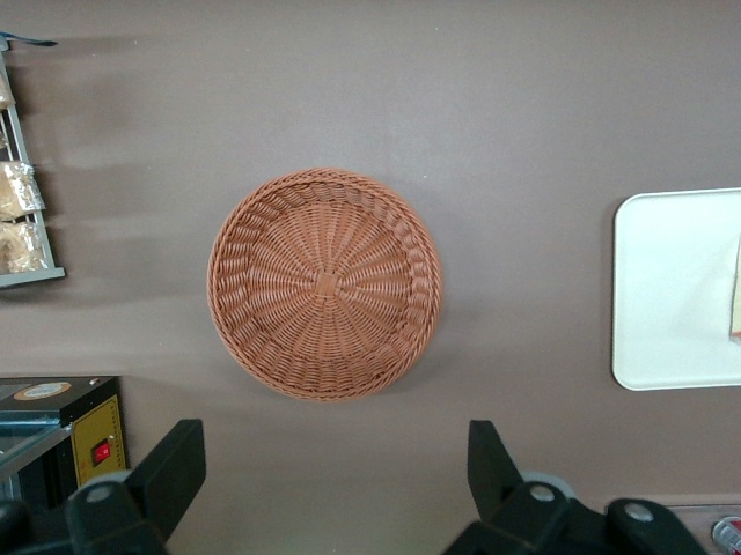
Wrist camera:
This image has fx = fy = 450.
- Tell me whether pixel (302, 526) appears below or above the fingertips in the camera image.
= below
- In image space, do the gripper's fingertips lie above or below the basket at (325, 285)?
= below
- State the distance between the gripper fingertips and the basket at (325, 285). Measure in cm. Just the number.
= 44.3
